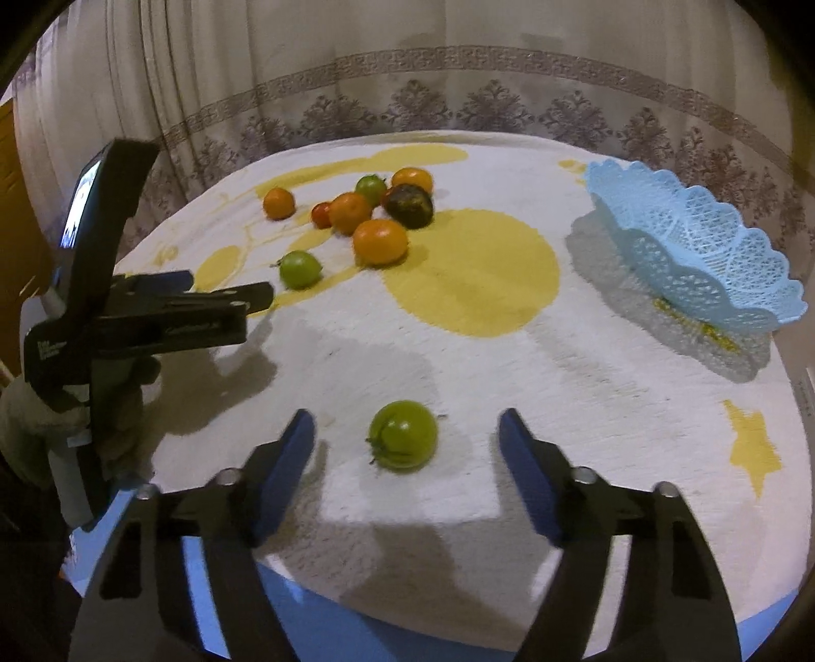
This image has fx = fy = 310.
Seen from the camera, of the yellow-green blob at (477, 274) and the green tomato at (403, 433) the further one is the yellow-green blob.
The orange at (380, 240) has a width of 0.040 meters.
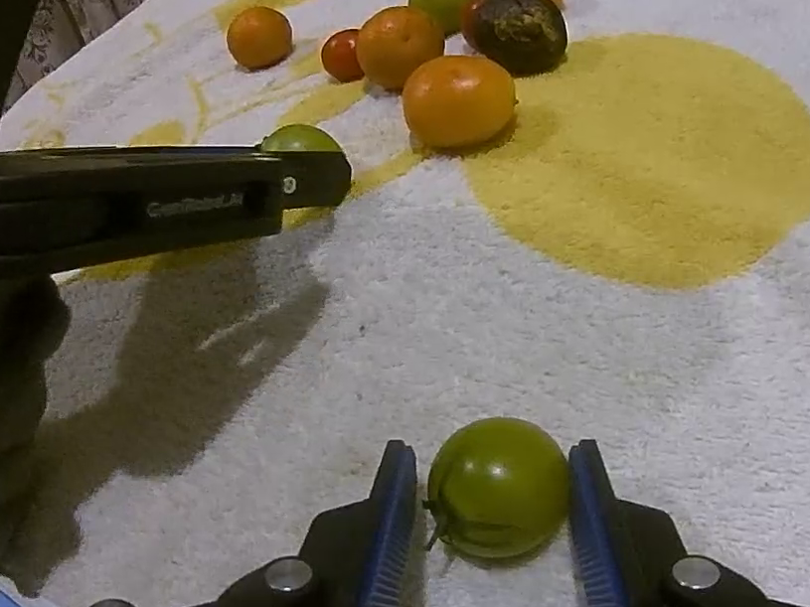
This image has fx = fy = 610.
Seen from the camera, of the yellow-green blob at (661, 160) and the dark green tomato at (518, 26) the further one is the dark green tomato.
